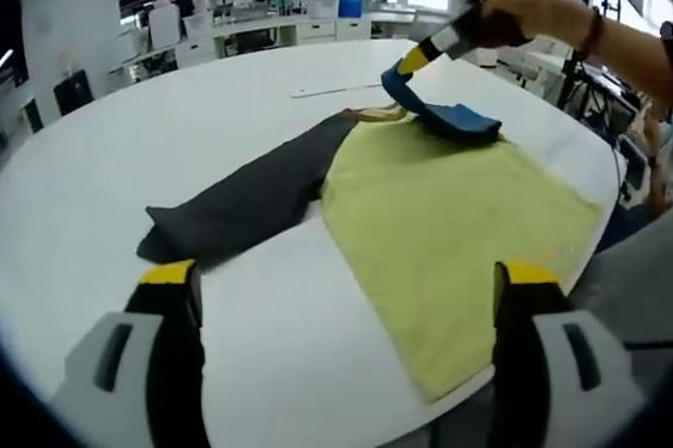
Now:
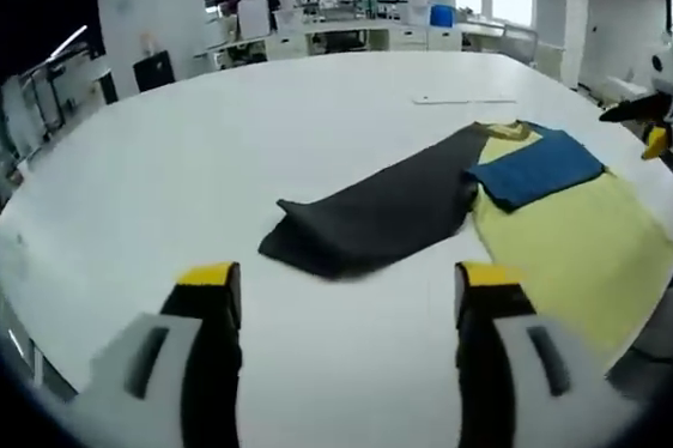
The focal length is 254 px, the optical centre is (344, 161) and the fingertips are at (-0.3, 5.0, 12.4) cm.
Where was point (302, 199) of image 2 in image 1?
[168, 203]
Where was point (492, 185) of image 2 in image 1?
[344, 169]
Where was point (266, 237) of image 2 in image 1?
[142, 242]
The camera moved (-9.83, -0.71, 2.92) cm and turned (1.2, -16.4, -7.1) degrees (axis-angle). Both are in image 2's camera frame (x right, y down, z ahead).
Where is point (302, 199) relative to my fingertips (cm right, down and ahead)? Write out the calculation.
Match in image 1: (168, 203)
Lens distortion: too large to triangulate
Depth ≈ 30.7 cm
Right of the camera ≈ -5.2 cm
Down from the camera ≈ 4.7 cm
Offset = (right, down, depth) - fingertips = (-5.2, 4.7, 30.7) - (-0.3, 5.0, 12.4) = (-4.9, -0.3, 18.3) cm
Would closing now pinch that exact spot? no
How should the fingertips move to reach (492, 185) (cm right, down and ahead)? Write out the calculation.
Match in image 1: (344, 169)
Lens distortion: too large to triangulate
Depth ≈ 28.1 cm
Right of the camera ≈ 18.7 cm
Down from the camera ≈ 3.0 cm
Offset = (right, down, depth) - fingertips = (18.7, 3.0, 28.1) - (-0.3, 5.0, 12.4) = (19.0, -2.0, 15.7) cm
Would closing now pinch that exact spot? no
